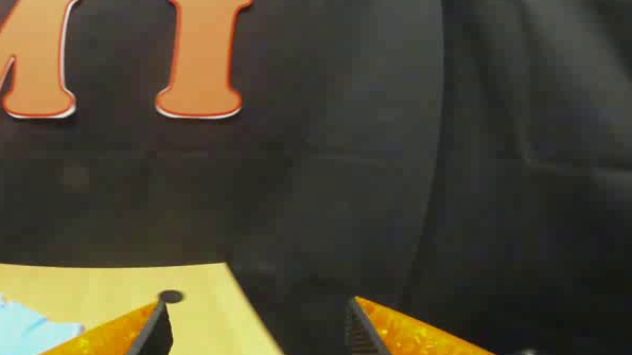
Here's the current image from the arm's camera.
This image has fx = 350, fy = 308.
1. Need depth of the point at column 434, row 226 from the camera. A rough figure will do.
roughly 0.73 m
2. Which of the two, the point at column 266, row 263 or the point at column 513, row 59, is further from the camera?
the point at column 266, row 263
3. Which lies at a shorter distance from the camera: the point at column 442, row 214 or the point at column 44, row 83?
the point at column 44, row 83
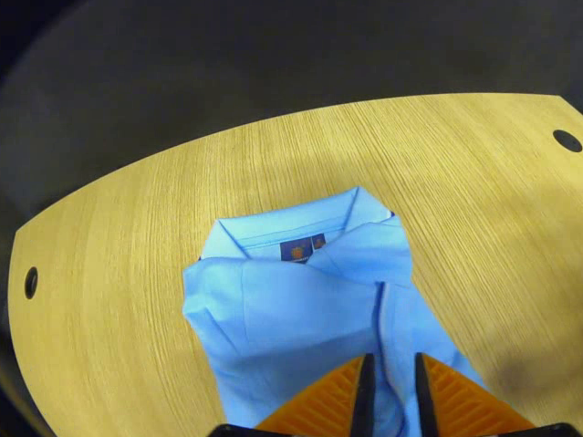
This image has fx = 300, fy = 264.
4. Need depth of the point at column 421, row 202 from the camera. A rough figure will do.
roughly 0.27 m
5. Which of the two, the point at column 175, row 400 or the point at column 206, row 171, is further from the camera?
the point at column 206, row 171
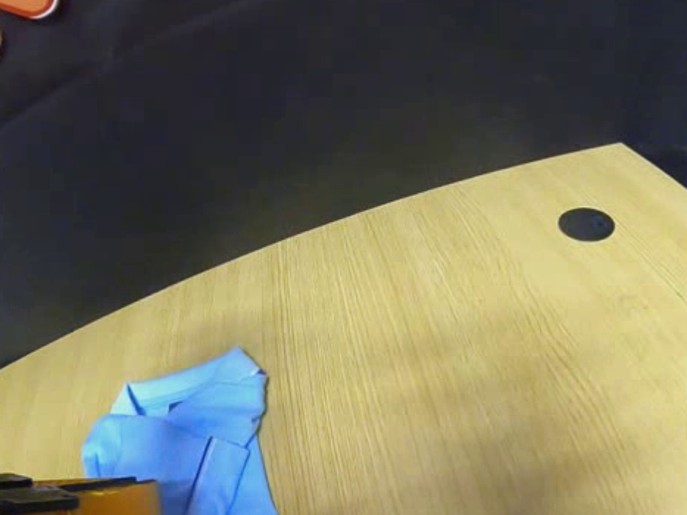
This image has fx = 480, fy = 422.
6. Need depth of the point at column 361, row 186 from the camera. A rough figure will do.
roughly 0.51 m
7. Which of the two, the point at column 564, row 455 or the point at column 169, row 152, is further from the camera?
the point at column 169, row 152
